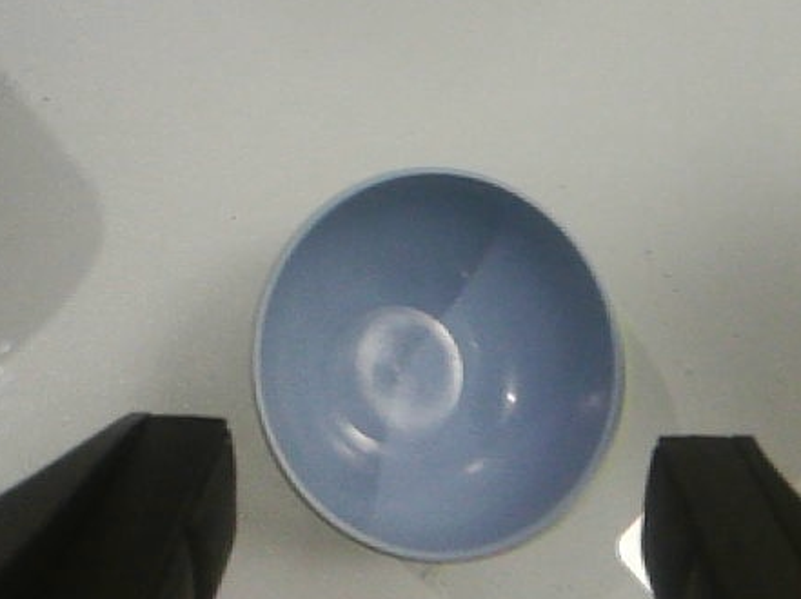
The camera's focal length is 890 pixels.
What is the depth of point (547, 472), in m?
0.317
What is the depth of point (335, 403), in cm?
34.2
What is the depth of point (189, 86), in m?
0.389
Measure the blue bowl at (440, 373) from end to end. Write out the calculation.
Actual span: about 13.6 cm
Edges: (438, 171), (438, 559)
Apparent span = 559 - 171 = 388 px
